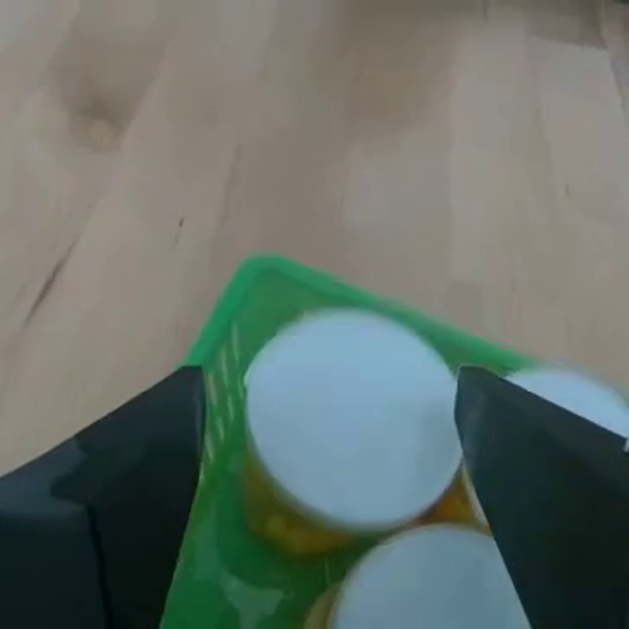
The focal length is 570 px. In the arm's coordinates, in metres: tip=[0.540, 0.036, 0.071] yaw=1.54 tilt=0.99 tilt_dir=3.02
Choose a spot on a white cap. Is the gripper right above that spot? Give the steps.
White cap: at (348, 378)
Spot straight below the gripper: (326, 415)
Offset right in the image ~ 0.005 m
Offset up in the image ~ 0.008 m
Image right, in the arm's axes = (cos(yaw), sin(yaw)) = (cos(1.54), sin(1.54)) = (0.031, 1.000)
Image up, in the arm's axes = (-sin(yaw), cos(yaw)) = (-1.000, 0.031)
Move = offset right * image right + offset up * image up = 0.005 * (0.031, 1.000) + 0.008 * (-1.000, 0.031) = (-0.008, 0.005) m
New position = tip + move = (0.540, 0.036) + (-0.008, 0.005) = (0.532, 0.041) m
Length of the move = sqrt((-0.008)**2 + 0.005**2) = 0.009 m
Lined up (within 0.02 m)? 0.009 < 0.02, so yes
